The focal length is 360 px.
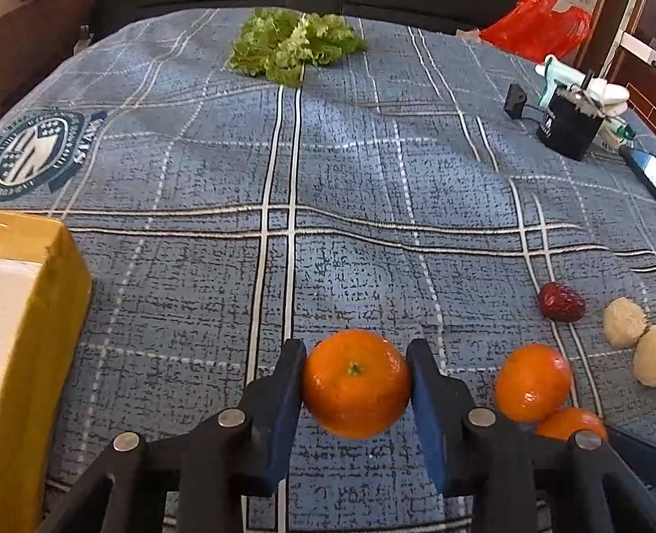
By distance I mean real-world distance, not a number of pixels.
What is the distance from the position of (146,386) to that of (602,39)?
173.1 cm

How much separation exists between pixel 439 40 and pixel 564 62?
1.272m

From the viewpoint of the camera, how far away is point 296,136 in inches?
9.39

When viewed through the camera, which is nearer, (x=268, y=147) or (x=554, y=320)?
(x=554, y=320)

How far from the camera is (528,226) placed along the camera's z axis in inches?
7.66

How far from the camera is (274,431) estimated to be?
79 mm

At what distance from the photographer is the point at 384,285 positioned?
167 millimetres

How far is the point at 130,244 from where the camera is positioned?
176 mm

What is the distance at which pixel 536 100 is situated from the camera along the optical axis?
34.2cm

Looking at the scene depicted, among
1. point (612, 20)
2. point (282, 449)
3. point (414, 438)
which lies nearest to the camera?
point (282, 449)

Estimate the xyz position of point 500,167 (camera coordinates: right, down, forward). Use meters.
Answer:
(0.130, -0.074, 0.242)

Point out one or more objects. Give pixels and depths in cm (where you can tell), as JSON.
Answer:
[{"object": "yellow box", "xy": [38, 330]}, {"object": "lone orange", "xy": [356, 382], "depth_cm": 10.0}, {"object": "black cup", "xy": [569, 128], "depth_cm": 25.6}, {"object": "red bag", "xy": [540, 20], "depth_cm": 71.4}]

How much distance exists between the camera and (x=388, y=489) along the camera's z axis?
0.116m

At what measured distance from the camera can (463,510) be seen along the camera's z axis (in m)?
0.110

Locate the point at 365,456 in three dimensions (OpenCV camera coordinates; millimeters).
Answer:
(13, 73, 124)

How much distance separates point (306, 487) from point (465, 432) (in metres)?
0.073

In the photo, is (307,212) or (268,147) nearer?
(307,212)

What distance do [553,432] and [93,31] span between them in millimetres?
1719
